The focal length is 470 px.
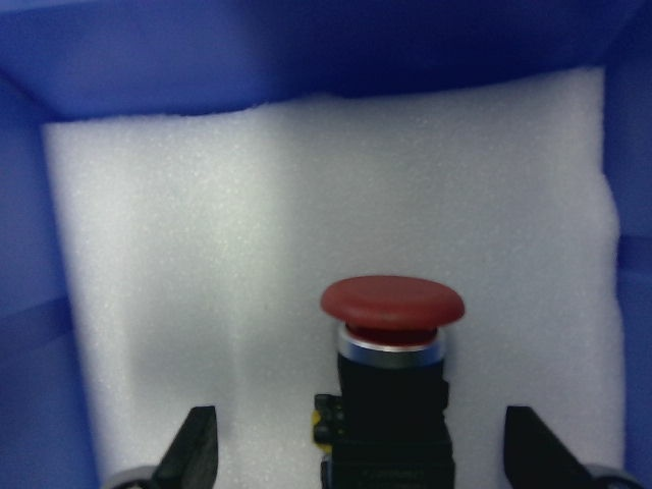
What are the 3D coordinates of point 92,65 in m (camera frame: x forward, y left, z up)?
(0.127, 0.064, 0.049)

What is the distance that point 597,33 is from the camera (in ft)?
0.429

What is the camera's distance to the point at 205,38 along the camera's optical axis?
0.399 feet

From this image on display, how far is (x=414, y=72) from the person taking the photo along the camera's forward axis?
0.461 ft

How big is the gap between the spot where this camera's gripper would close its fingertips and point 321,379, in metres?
0.022

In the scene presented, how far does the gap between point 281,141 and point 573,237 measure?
0.315ft

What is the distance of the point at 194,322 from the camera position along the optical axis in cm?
15.1

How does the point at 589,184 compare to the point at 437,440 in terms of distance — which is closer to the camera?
the point at 437,440

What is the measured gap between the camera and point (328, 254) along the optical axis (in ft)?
0.491

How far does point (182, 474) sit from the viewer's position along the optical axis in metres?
0.112

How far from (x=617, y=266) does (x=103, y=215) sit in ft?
0.531

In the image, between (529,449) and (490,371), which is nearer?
(529,449)

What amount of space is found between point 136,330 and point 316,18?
0.107 metres

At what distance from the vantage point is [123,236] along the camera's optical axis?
14.8cm

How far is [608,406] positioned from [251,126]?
0.146m

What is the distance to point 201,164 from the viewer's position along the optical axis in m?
0.147

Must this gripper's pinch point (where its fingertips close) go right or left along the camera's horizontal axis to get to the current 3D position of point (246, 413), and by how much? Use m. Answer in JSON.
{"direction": "left", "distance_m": 0.039}

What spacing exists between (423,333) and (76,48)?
116 millimetres

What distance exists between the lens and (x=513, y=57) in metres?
0.138

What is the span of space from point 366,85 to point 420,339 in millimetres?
77

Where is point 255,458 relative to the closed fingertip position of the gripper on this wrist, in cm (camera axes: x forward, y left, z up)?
(-0.5, 3.7, -1.2)

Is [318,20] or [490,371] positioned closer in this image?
[318,20]

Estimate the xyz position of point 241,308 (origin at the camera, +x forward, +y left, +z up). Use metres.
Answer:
(0.151, 0.028, -0.020)

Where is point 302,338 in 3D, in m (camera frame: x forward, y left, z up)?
(0.152, 0.009, -0.030)
